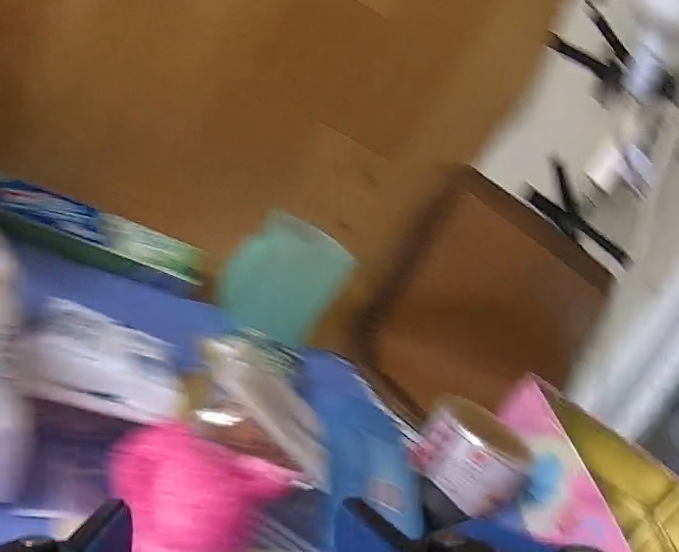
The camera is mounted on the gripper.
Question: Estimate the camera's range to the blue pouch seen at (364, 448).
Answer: About 358 mm.

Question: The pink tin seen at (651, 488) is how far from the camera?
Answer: About 644 mm.

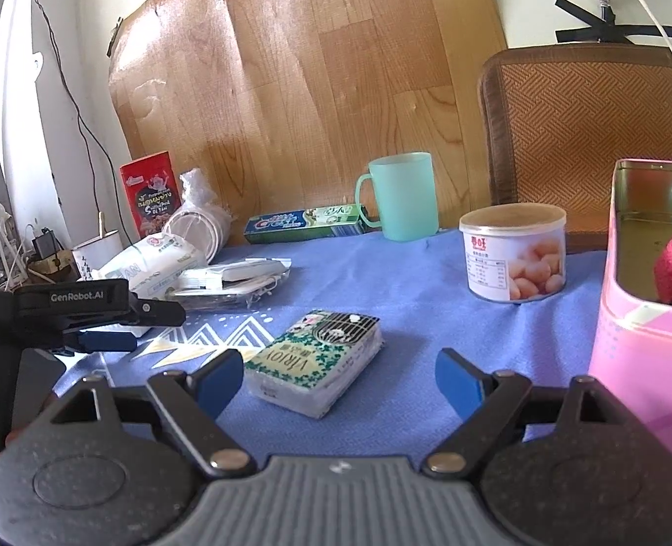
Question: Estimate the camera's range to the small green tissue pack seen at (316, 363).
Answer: About 190 mm.

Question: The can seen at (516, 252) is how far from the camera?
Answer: About 229 mm.

